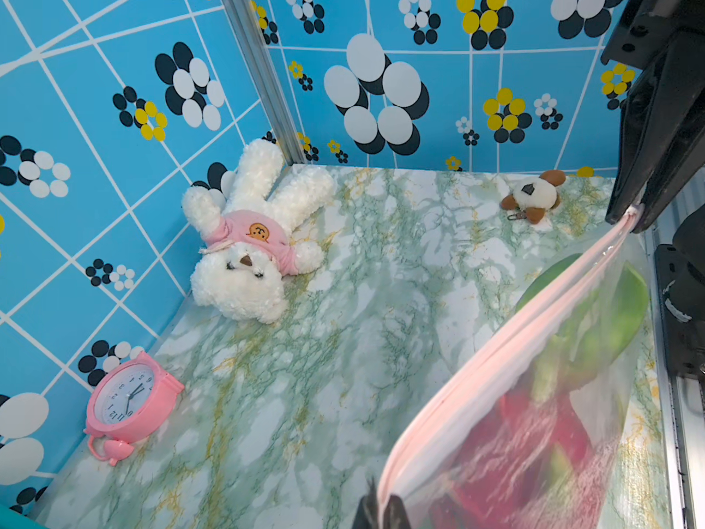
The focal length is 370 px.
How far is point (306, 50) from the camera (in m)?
0.715
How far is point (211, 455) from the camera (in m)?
0.477
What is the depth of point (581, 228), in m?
0.593
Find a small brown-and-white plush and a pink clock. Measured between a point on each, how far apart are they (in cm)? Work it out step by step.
Small brown-and-white plush: pixel (536, 196), depth ≈ 60.8 cm
Pink clock: pixel (136, 394), depth ≈ 52.0 cm
Offset across the image ≈ 67.3 cm
Depth offset = 60.8 − 52.0 = 8.8 cm
Straight-line distance = √(offset across the image² + depth offset²) = √(67.3² + 8.8²) = 67.9 cm
